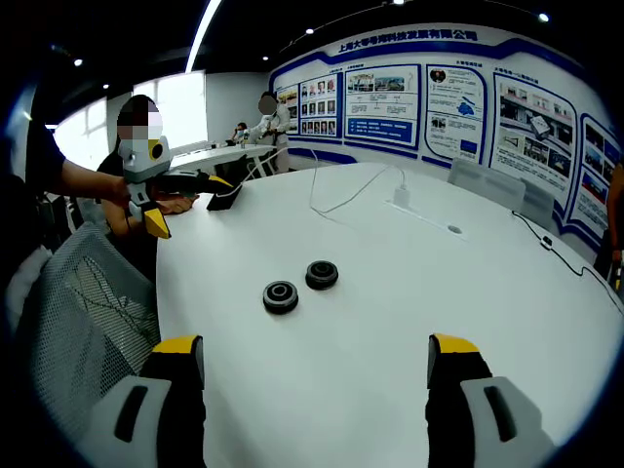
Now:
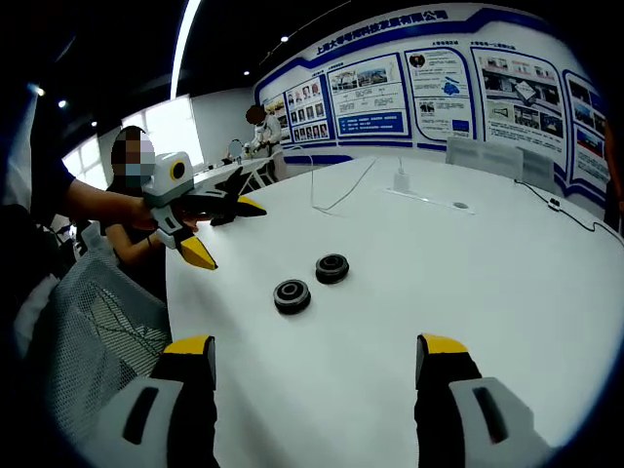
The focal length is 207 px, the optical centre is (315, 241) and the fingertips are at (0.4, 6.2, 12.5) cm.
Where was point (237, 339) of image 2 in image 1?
[223, 335]
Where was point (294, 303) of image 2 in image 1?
[283, 305]
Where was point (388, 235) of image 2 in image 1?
[381, 249]
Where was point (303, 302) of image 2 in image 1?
[291, 305]
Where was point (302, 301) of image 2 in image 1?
[290, 304]
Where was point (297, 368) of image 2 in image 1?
[281, 368]
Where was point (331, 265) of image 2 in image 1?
[321, 272]
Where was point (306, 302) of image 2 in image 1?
[294, 305]
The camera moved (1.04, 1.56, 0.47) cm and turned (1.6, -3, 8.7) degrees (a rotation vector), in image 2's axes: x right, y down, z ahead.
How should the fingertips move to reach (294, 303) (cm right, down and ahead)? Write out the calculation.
Same point in image 1: (283, 305)
Lens distortion: too large to triangulate
Estimated depth ≈ 21.7 cm
Right of the camera ≈ -2.3 cm
Down from the camera ≈ 6.8 cm
Offset = (right, down, depth) − fingertips = (-2.3, 6.8, 21.7) − (0.4, 6.2, 12.5) = (-2.7, 0.6, 9.2) cm
If I closed now, would that point be between the fingertips? no
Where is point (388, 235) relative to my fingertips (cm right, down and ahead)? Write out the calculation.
Same point in image 1: (381, 249)
Lens distortion: small
Without the rotation = (381, 249) rotated by (-1.6, 3, -8.7) degrees = (394, 244)
Disparity in y = 244 − 235 = 9 px, too small to triangulate
Estimated depth ≈ 34.4 cm
Right of the camera ≈ 12.6 cm
Down from the camera ≈ -1.0 cm
Offset = (right, down, depth) − fingertips = (12.6, -1.0, 34.4) − (0.4, 6.2, 12.5) = (12.2, -7.2, 21.9) cm
If I closed now, would that point be between the fingertips? no
